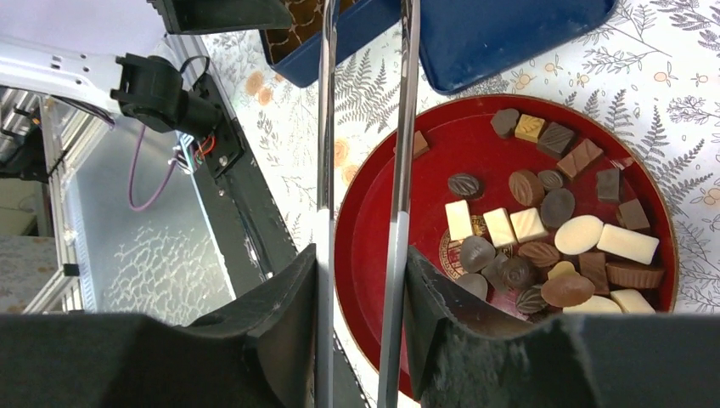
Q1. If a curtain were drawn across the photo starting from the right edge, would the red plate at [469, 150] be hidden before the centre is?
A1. yes

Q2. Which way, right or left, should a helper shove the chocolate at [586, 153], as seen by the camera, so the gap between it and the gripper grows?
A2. right

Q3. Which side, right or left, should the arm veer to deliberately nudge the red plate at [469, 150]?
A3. right

